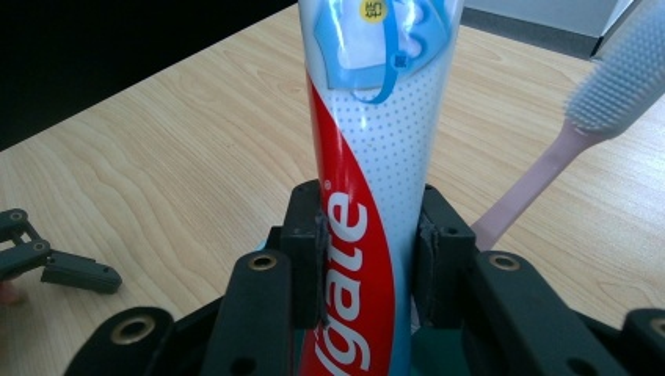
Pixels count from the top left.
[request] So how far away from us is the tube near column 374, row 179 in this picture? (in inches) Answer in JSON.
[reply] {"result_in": 2.8}
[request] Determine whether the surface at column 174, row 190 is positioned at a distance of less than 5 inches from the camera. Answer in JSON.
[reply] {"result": false}
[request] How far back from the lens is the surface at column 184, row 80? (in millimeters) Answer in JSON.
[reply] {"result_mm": 380}
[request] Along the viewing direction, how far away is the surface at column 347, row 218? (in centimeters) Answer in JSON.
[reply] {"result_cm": 7.6}
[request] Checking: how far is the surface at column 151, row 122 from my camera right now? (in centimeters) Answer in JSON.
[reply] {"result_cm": 33.5}
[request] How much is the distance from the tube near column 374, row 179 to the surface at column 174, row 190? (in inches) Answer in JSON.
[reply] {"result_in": 9.5}
